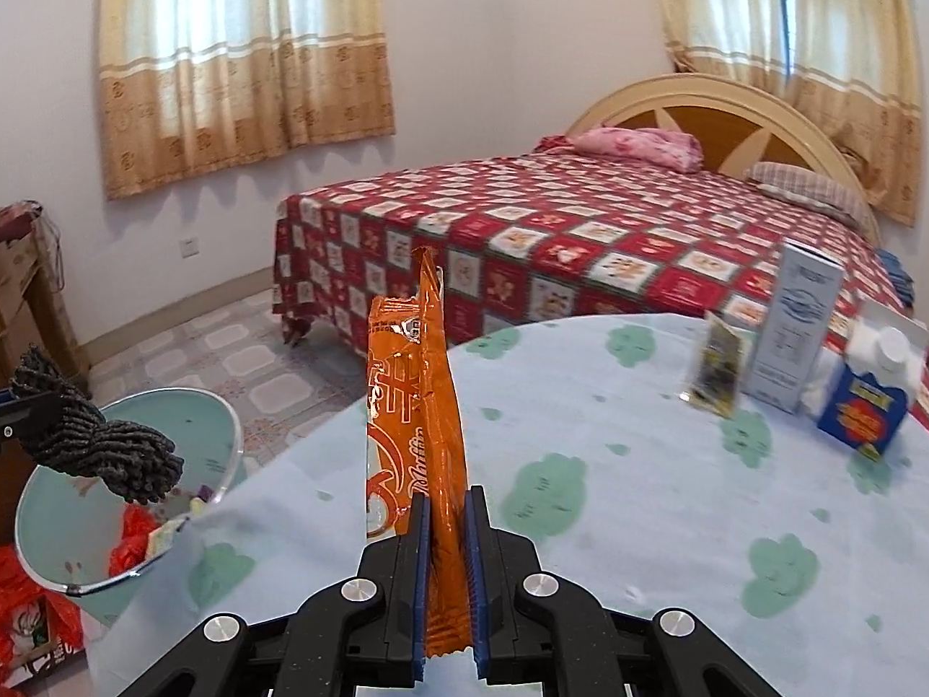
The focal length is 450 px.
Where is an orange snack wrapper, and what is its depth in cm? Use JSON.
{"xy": [416, 451], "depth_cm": 13.3}
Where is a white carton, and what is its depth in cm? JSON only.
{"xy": [808, 281], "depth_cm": 23.5}
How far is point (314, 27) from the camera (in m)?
1.587
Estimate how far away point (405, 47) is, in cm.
198.2
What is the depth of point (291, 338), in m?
1.616
